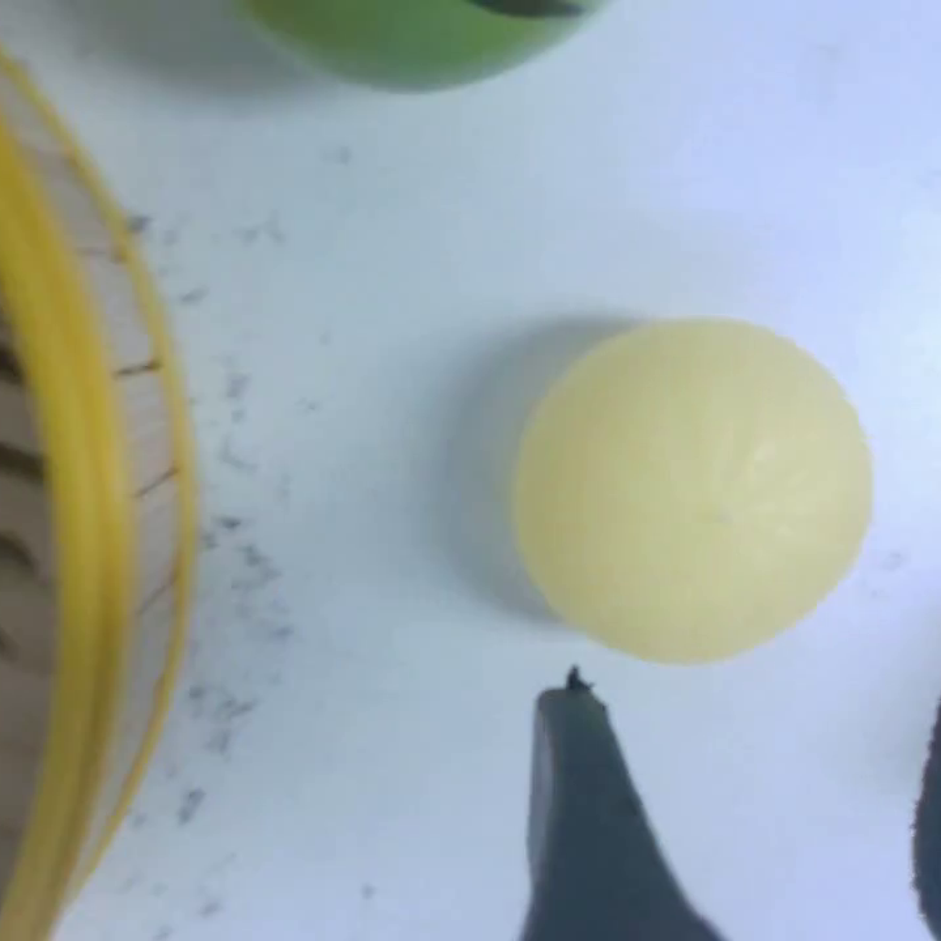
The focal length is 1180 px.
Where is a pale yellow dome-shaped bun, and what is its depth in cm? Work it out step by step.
Pixel: (694, 462)
Edges: (515, 491), (871, 491)
Size in the image = 871 - 515 = 356 px
Real size ~ 5.2 cm
Distance = focal length * real size / size in the image = 1180 * 5.2 / 356 = 17.2 cm
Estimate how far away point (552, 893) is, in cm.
8.5
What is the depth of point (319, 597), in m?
0.217
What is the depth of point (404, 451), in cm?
21.3
